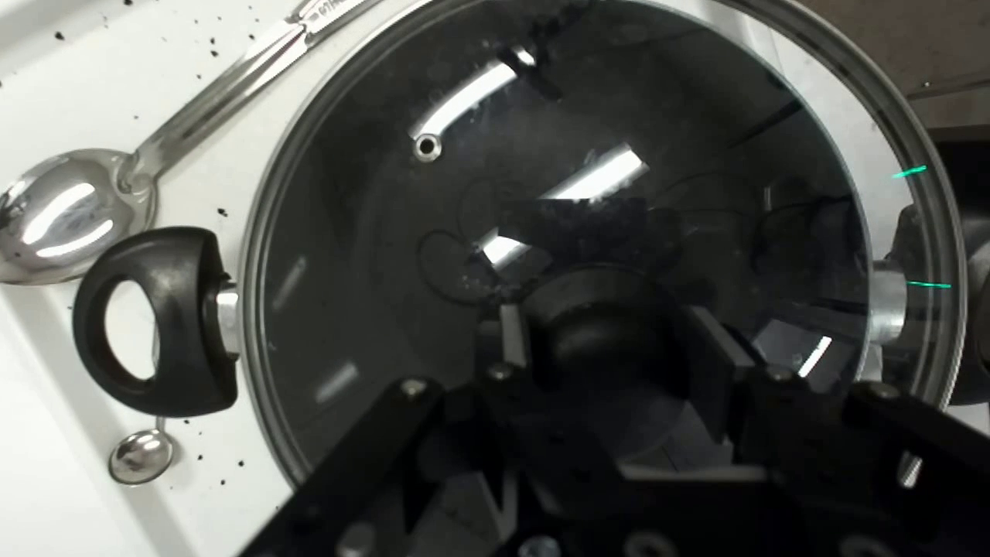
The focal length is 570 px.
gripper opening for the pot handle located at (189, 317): 2.3in
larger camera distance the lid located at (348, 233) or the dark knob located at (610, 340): the lid
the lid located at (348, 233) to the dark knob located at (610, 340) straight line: 4.5in
